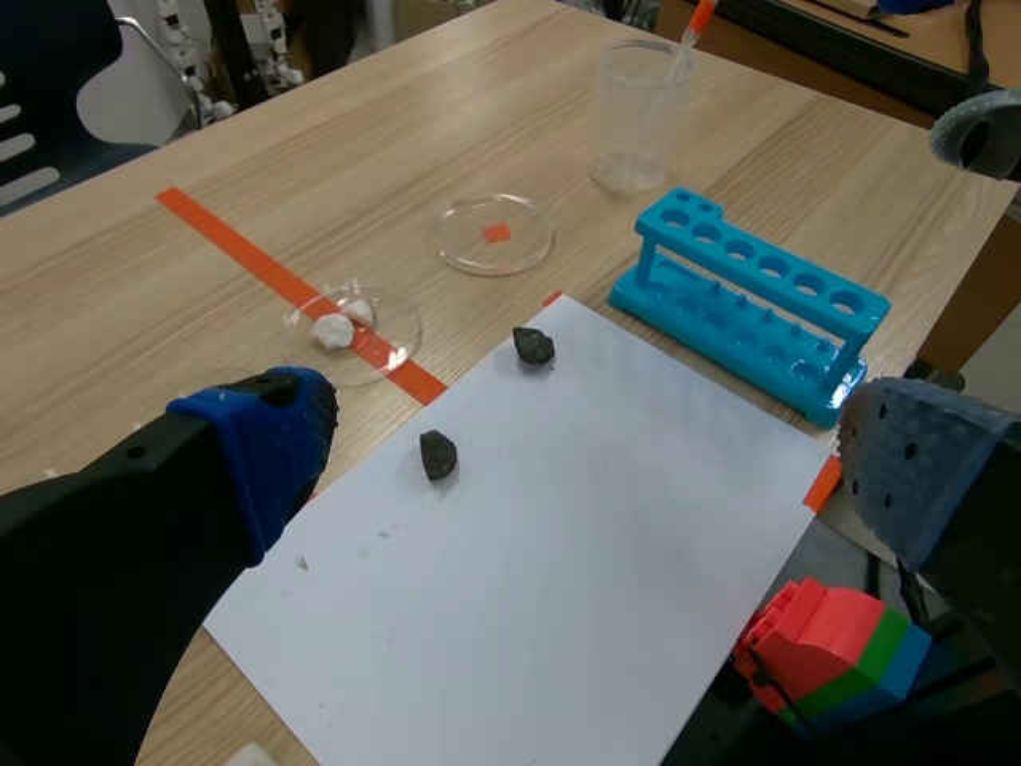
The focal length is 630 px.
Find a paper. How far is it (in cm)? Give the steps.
Pixel: (559, 591)
Edge pixels: (354, 468), (705, 688)
Span in pixels = √((705 - 354)² + (688 - 468)²) = 414 px
True span ≈ 21.1 cm
Depth = focal length · true span / span in pixels = 630 · 21.1 / 414 = 32.1 cm
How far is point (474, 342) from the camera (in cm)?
41.6
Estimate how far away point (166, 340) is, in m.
0.412
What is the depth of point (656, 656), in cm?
29.3
